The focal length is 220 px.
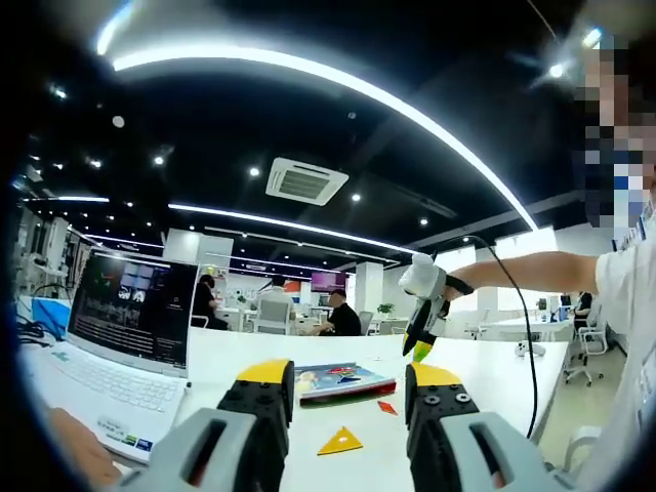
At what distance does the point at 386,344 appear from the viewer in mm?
764

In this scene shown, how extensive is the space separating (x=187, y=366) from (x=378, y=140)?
231.1 cm

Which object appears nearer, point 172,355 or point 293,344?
point 172,355

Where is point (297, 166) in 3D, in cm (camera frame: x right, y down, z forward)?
(-47.1, -101.0, 216.2)

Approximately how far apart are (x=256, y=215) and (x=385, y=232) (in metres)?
2.287

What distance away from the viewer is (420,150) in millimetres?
2020

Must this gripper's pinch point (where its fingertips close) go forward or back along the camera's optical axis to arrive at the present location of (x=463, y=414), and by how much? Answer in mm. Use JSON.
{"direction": "back", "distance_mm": 71}

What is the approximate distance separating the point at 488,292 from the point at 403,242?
1934 mm

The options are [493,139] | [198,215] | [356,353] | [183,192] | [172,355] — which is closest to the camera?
[172,355]

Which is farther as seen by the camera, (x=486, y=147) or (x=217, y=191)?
(x=217, y=191)

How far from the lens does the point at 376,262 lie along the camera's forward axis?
15.652 feet

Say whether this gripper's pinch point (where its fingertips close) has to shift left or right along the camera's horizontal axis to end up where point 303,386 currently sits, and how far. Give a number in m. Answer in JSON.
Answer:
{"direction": "left", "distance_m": 0.062}

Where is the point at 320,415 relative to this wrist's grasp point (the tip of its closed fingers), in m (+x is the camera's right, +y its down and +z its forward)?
(-0.027, 0.168, 0.122)

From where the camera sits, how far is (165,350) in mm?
266

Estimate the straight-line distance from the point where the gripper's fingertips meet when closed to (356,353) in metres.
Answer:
0.572

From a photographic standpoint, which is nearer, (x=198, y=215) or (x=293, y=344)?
(x=293, y=344)

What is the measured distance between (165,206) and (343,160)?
10.927 feet

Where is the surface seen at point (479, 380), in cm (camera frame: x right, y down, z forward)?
(29.9, 26.2, 34.5)

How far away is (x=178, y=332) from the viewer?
300 mm

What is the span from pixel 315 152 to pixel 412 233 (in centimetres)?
235.5

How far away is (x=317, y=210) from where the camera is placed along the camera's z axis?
3325 millimetres

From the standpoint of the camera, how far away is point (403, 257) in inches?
180.37

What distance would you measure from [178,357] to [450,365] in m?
0.654

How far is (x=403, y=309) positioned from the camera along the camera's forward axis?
4.226 metres

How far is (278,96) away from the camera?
4.858ft

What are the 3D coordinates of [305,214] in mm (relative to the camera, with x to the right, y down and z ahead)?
(-573, -734, 3438)

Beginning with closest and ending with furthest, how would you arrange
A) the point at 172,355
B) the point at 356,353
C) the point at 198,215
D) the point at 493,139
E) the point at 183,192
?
the point at 172,355 < the point at 356,353 < the point at 493,139 < the point at 183,192 < the point at 198,215
